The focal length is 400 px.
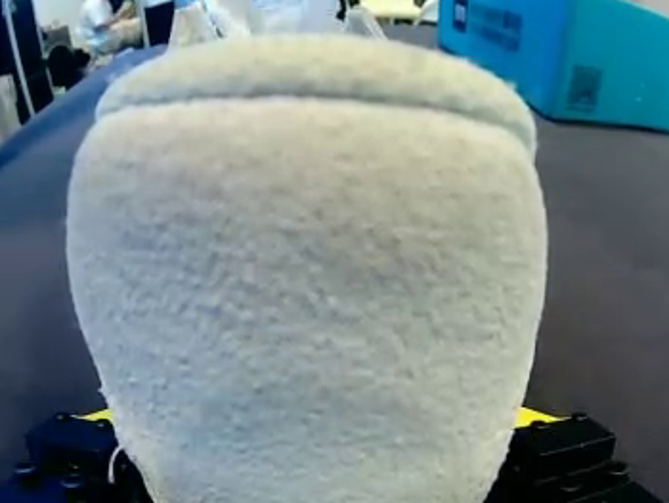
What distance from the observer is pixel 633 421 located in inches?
4.54

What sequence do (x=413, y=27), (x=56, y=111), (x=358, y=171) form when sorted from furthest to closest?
(x=413, y=27)
(x=56, y=111)
(x=358, y=171)

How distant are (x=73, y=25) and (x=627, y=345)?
4.498m

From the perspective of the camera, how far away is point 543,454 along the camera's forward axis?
0.206ft

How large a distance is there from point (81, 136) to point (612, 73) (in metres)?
0.554

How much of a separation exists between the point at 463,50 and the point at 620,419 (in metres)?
0.538

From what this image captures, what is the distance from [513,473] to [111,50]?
14.464ft

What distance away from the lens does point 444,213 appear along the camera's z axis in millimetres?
45

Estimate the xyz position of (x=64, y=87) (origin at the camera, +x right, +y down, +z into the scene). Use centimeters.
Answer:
(-230.7, -141.3, 266.8)

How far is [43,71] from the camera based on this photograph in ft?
7.284

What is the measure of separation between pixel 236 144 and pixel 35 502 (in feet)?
0.232

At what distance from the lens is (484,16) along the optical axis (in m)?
0.425

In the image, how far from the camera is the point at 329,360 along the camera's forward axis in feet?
0.156

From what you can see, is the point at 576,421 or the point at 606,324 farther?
the point at 606,324

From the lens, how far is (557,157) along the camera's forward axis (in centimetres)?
28.1

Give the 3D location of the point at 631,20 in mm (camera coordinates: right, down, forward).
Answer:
(298, -229, 268)

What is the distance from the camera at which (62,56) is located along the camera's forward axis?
2.636 metres

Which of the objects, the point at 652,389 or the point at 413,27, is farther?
the point at 413,27

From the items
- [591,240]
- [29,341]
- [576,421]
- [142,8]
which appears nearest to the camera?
[576,421]

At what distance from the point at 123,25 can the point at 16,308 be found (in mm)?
4225

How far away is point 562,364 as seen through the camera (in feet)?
0.462

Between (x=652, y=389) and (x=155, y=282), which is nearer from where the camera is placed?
(x=155, y=282)

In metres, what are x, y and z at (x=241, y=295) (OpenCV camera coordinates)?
(-0.011, 0.005, 0.046)
